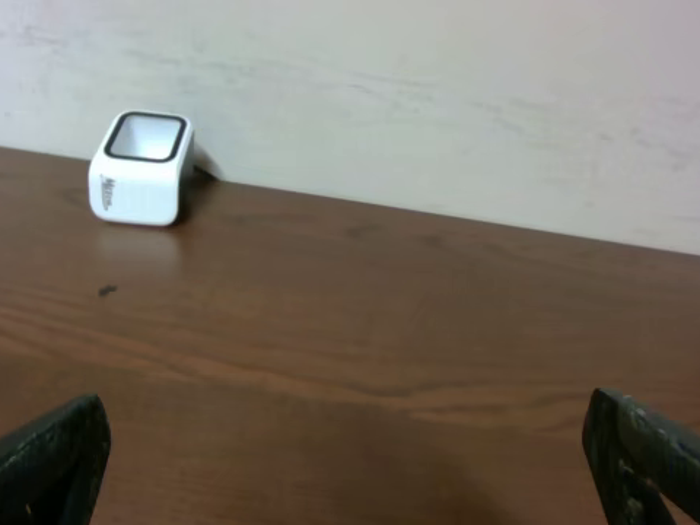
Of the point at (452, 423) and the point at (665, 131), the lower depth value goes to the point at (452, 423).
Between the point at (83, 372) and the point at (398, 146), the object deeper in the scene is the point at (398, 146).
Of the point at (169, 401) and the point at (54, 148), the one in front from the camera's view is the point at (169, 401).
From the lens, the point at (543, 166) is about 566 millimetres away.
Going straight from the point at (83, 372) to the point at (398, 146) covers 409 millimetres.
